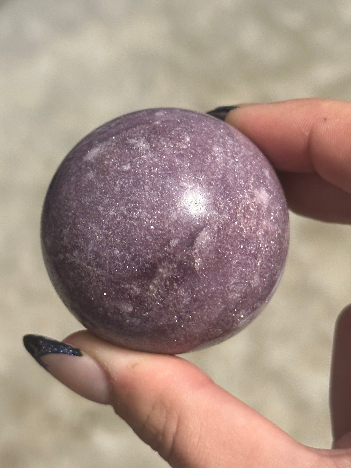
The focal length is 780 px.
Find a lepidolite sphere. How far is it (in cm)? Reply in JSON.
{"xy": [165, 230], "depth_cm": 15.4}
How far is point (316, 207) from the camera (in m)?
0.227
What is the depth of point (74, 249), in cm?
15.9
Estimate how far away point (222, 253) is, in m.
0.156
